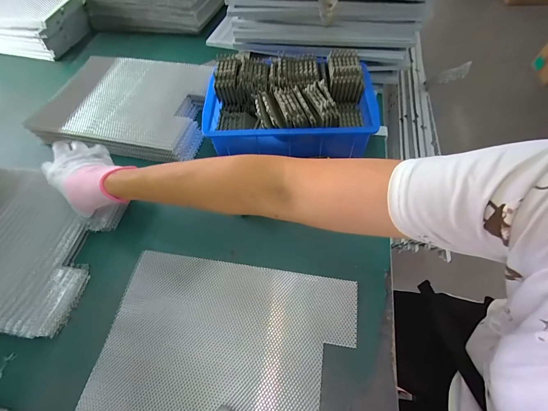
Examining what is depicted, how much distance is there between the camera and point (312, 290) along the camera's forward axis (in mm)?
395

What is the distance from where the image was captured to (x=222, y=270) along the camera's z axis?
41.7 cm

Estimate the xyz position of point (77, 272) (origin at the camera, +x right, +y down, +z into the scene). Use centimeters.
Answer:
(-29.3, 10.1, 40.5)

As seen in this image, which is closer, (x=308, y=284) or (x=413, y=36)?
(x=308, y=284)

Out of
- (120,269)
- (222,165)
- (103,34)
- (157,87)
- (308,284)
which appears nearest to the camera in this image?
(222,165)

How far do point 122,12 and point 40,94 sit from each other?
1.016ft

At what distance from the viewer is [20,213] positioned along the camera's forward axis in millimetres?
444

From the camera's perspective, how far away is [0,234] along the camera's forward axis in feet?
1.40

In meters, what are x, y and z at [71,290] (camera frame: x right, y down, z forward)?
(-0.292, 0.122, 0.393)

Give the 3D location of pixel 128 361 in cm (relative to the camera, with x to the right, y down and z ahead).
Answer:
(-19.3, 20.7, 36.0)

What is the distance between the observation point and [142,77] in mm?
585

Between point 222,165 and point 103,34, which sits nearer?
point 222,165

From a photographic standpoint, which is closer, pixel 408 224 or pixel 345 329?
pixel 408 224

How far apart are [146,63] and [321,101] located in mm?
426

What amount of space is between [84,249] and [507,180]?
52.3 cm

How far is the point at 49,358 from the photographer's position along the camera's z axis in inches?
14.24

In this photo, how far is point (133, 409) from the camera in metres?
0.33

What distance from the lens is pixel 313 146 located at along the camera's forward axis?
18.42 inches

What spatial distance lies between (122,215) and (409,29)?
581 millimetres

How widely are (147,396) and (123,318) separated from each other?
0.345 ft

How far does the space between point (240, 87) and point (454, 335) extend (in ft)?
1.86

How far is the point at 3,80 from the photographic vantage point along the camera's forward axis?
2.347 ft

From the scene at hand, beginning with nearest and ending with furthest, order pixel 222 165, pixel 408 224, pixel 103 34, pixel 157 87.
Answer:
pixel 408 224 → pixel 222 165 → pixel 157 87 → pixel 103 34
